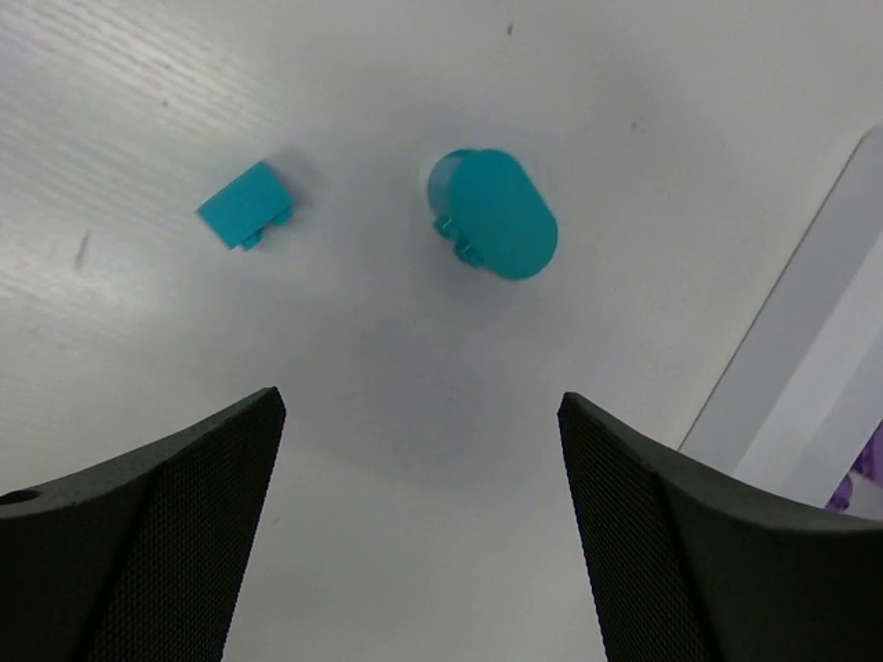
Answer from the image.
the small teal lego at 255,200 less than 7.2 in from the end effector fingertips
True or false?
true
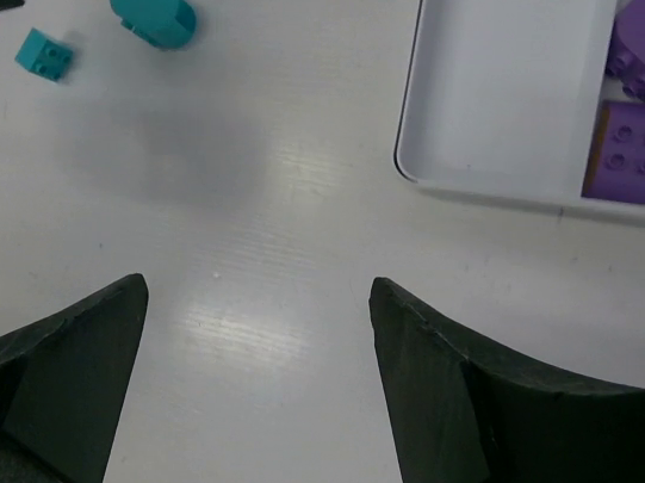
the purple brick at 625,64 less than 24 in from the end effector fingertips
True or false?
true
